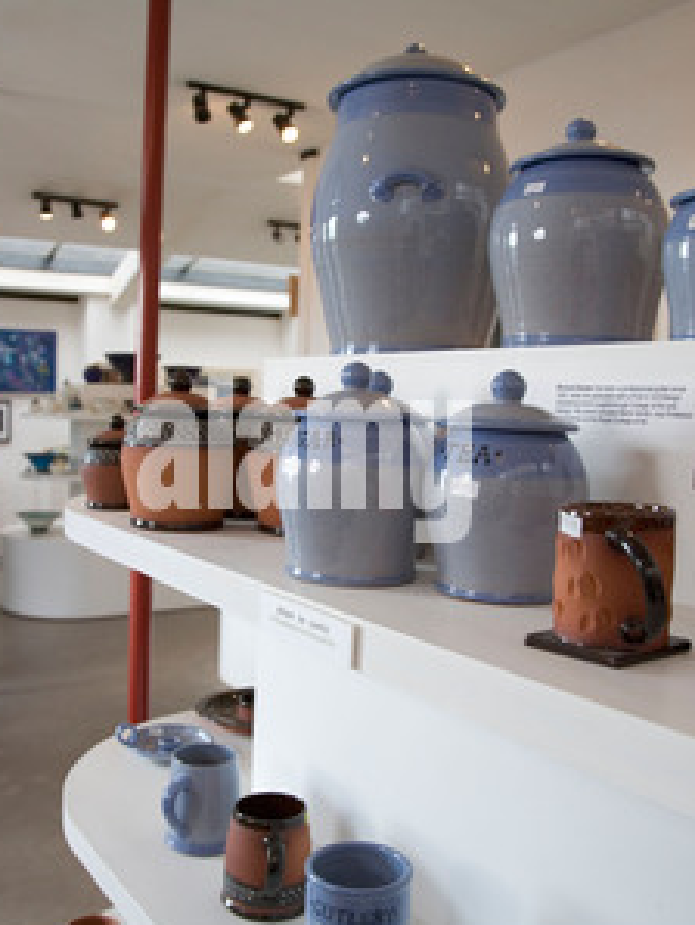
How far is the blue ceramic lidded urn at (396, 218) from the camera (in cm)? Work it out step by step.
Opposite edges: (411, 45), (411, 351)
Real span: about 33.7 cm
Apparent span = 351 - 45 = 306 px
Focal length: about 920 px
Distance = focal length * real span / apparent span = 920 * 33.7 / 306 = 101.3 cm
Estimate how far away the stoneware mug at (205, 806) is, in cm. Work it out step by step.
Opposite edges: (213, 742), (187, 855)
Real span: about 14.9 cm
Apparent span = sqrt((213 - 187)^2 + (855 - 742)^2) = 116 px
Distance = focal length * real span / apparent span = 920 * 14.9 / 116 = 118.2 cm
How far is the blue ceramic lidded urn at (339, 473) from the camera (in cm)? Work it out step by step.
Opposite edges: (349, 362), (349, 586)
Real span: about 21.3 cm
Apparent span = 586 - 362 = 224 px
Distance = focal length * real span / apparent span = 920 * 21.3 / 224 = 87.5 cm
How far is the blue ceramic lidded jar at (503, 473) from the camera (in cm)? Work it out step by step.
Opposite edges: (513, 370), (510, 606)
Real span: about 20.4 cm
Apparent span = sqrt((513 - 510)^2 + (606 - 370)^2) = 236 px
Distance = focal length * real span / apparent span = 920 * 20.4 / 236 = 79.5 cm
